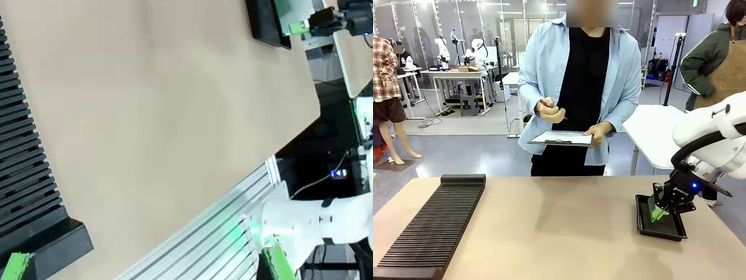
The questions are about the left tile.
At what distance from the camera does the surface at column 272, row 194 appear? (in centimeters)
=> 104.7 cm
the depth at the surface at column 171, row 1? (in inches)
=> 24.3 in
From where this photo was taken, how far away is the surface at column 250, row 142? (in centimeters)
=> 73.6 cm
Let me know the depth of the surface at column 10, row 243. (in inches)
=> 12.9 in
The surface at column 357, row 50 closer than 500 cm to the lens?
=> Yes
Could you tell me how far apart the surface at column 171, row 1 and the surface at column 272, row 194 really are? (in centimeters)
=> 62.0 cm
